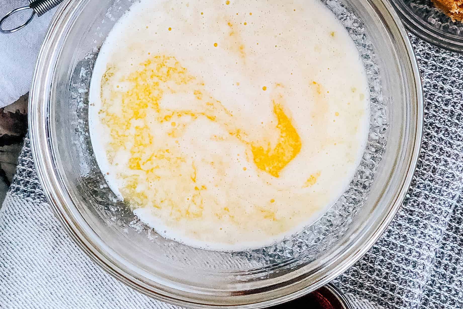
How much distance separates the camera from the glass bowl rim at [48, 73] in centimetres?

55.0 cm

How far back from the lens is the white milk mixture in bowl at [228, 109] in centimetres?

55.0 cm

Work out how far the glass mixing bowl at [119, 222] is from the camera's viewpoint. (in centimetres)

57.0 cm

